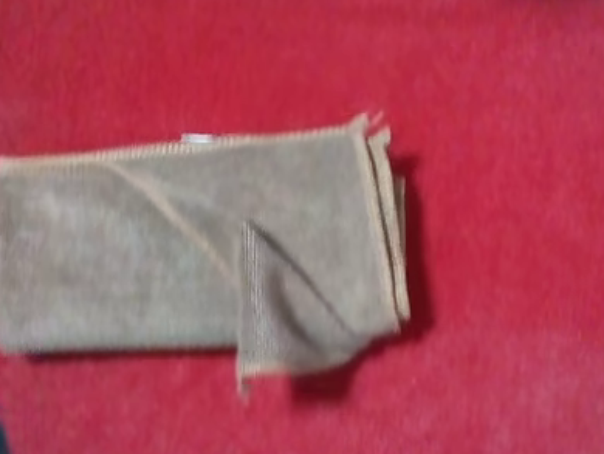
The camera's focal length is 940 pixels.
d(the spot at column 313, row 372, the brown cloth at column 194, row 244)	77 mm
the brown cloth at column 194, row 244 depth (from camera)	399 mm
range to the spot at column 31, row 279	407 mm
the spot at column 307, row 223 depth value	400 mm
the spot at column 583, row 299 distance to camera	405 mm
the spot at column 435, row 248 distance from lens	414 mm
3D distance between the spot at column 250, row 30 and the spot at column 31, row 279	148 mm
